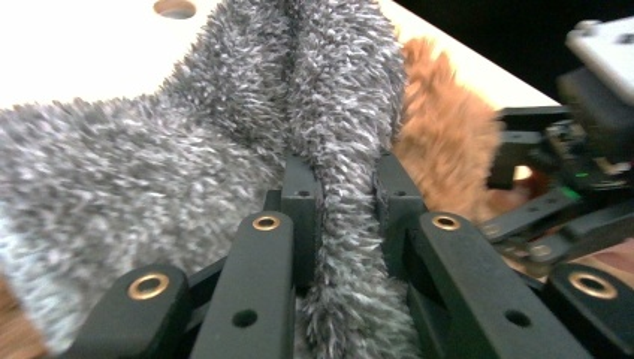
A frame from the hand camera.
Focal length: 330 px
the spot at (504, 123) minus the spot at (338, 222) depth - 4.4 inches
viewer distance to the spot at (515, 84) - 14.7 inches
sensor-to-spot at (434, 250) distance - 2.6 inches
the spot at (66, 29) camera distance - 12.0 inches
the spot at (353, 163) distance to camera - 3.7 inches
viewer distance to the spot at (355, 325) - 2.9 inches
